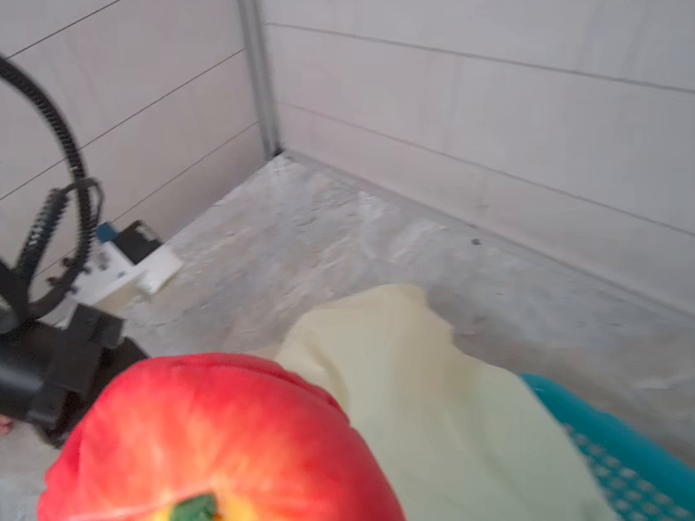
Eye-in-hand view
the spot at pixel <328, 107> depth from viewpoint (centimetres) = 73.4
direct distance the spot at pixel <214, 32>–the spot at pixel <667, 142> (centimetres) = 59.4
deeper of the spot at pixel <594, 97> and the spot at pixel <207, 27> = spot at pixel <207, 27>
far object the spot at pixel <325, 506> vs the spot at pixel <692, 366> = spot at pixel <692, 366>
